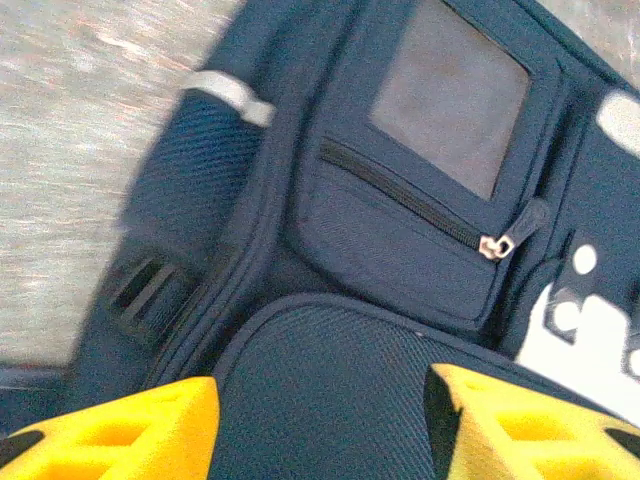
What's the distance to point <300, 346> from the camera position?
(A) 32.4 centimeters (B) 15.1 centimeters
(B)
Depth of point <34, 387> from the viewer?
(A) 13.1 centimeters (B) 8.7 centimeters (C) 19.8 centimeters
(C)
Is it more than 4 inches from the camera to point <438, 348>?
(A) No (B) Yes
(B)
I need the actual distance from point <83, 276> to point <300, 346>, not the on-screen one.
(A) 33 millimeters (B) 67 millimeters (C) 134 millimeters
(C)
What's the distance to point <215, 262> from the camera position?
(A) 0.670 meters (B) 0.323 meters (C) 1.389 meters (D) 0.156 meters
(D)
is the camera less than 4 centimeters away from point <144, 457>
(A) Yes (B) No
(B)
